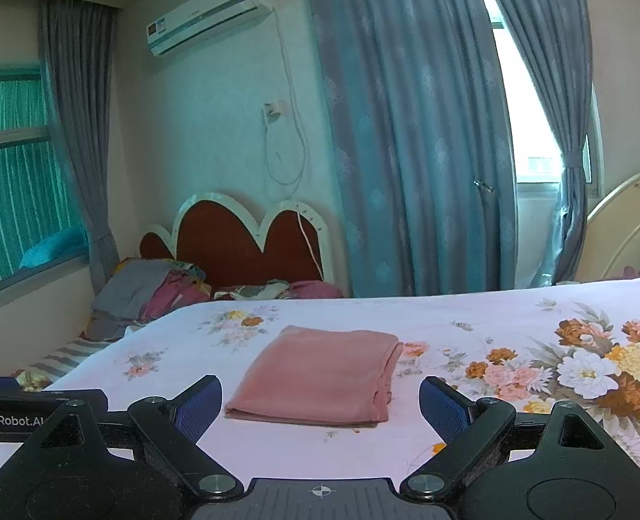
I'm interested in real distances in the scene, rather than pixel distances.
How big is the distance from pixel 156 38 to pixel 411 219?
1.96 m

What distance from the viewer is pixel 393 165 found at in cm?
164.1

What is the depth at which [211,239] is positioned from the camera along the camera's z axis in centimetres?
209.4

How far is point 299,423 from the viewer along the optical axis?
46.4cm

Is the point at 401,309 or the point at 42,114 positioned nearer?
the point at 401,309

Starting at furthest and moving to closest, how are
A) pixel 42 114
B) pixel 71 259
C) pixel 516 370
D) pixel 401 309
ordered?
pixel 71 259, pixel 42 114, pixel 401 309, pixel 516 370

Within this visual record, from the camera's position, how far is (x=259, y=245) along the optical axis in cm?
199.2

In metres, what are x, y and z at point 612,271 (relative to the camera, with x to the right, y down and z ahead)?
(1.468, 0.011, 1.345)

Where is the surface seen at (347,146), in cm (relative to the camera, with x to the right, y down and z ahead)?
(13.3, -55.3, 166.9)

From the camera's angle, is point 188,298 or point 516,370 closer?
point 516,370

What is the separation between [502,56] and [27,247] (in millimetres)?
3154

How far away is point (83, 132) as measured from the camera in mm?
1876

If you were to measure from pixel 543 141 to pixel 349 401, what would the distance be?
1558 mm

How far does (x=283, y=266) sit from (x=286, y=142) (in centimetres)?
69.1

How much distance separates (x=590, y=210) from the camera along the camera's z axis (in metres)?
1.37

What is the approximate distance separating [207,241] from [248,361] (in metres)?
1.56

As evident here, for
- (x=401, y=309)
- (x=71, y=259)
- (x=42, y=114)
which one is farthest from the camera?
(x=71, y=259)

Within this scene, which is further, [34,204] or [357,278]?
[34,204]

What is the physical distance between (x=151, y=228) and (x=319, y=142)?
51.67 inches

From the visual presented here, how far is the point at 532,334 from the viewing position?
0.59 metres

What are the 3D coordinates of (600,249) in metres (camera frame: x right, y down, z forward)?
(1.379, -0.091, 1.353)

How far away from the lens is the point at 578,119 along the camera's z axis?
1.24 metres

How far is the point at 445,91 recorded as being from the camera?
144.2cm
